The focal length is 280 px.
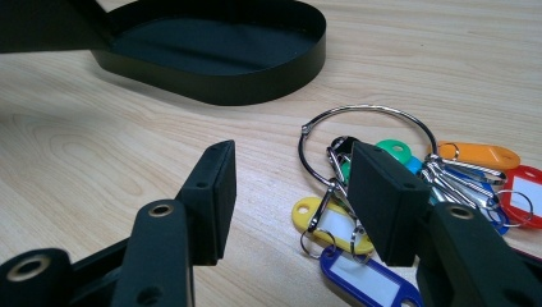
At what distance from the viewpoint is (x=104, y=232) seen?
0.542 feet

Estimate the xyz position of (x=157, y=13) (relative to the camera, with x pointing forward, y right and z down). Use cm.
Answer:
(39.2, -16.0, -19.8)

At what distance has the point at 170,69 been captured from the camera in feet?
0.77

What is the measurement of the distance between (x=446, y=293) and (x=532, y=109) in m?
0.20

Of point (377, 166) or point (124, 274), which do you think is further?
point (377, 166)

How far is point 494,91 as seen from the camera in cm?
20.9

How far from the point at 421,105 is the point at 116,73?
0.30 meters

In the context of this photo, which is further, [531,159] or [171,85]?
[171,85]

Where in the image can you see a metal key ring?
(371, 111)

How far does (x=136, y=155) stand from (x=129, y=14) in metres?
0.27

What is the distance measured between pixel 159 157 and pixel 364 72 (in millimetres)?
187

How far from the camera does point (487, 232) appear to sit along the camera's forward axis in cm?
6.0

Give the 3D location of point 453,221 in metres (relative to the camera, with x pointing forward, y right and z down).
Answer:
(0.063, 0.042, 0.016)

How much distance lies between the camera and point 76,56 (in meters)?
0.35

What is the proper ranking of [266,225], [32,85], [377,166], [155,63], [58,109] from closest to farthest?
[377,166] < [266,225] < [155,63] < [58,109] < [32,85]

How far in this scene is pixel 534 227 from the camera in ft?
0.42

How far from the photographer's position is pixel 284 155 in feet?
0.62

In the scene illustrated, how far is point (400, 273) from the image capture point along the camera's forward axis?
5.13 inches
